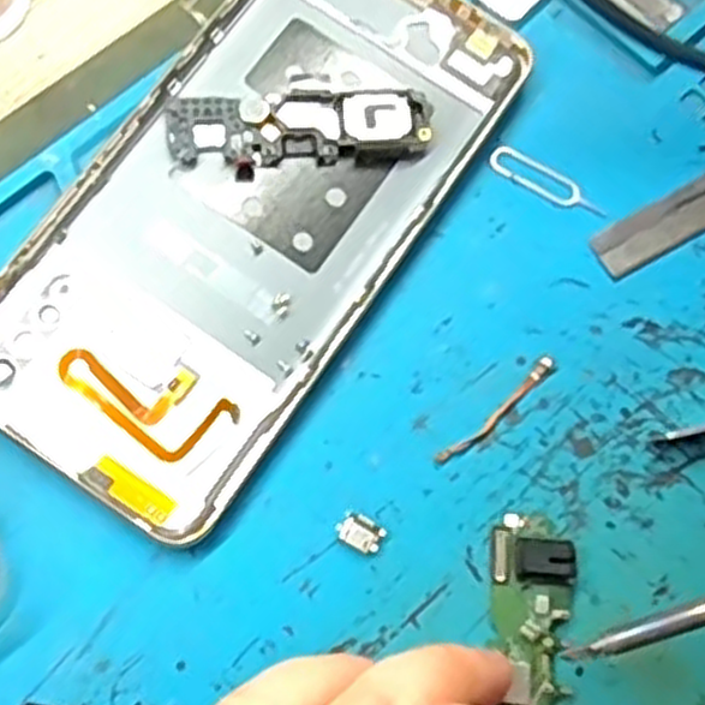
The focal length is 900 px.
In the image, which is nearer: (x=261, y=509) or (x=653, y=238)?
(x=261, y=509)

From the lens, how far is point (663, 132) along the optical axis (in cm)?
25.4

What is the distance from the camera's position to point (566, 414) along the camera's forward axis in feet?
0.737

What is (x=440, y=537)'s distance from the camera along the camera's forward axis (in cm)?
21.0

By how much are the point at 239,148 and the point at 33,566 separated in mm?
114

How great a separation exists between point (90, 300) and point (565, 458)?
0.120m

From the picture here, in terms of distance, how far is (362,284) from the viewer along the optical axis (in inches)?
8.94

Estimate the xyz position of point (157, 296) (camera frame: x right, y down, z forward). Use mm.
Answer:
(-48, -14, 218)

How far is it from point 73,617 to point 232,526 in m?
0.041

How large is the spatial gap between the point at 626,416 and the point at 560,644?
58 mm

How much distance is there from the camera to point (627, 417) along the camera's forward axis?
0.740 ft

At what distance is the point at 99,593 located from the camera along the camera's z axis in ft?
0.646

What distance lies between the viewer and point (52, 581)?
19.6 centimetres

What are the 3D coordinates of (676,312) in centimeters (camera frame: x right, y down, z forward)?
(8.0, -1.0, 23.7)

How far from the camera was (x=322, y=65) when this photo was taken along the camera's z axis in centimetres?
24.3

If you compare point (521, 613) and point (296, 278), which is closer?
point (521, 613)

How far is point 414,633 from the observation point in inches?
7.98

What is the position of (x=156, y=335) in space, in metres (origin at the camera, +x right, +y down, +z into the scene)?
(-0.047, -0.004, 0.215)

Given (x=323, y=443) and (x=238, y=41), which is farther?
(x=238, y=41)

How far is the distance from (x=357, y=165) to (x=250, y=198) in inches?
1.17

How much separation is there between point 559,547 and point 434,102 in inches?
4.66
